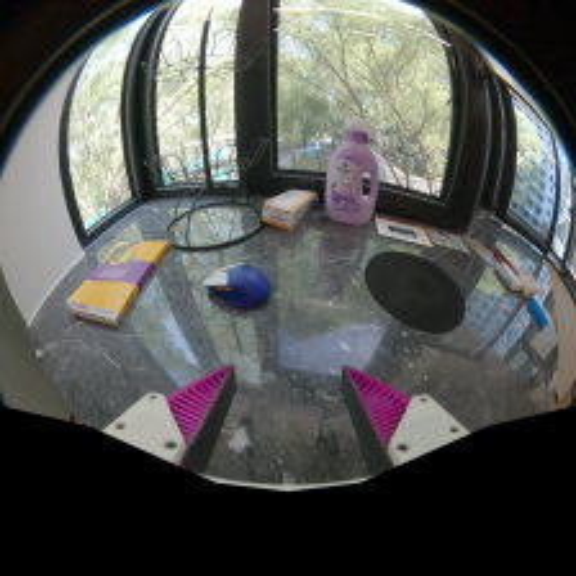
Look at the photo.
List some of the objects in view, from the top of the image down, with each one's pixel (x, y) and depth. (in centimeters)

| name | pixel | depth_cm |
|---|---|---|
| purple detergent bottle | [343, 199] | 49.7 |
| white and orange box | [286, 209] | 47.2 |
| black metal wire rack | [201, 219] | 55.8 |
| white card | [387, 227] | 53.8 |
| blue computer mouse | [240, 284] | 31.8 |
| yellow and purple book | [109, 291] | 31.8 |
| black round mouse pad | [420, 294] | 35.3 |

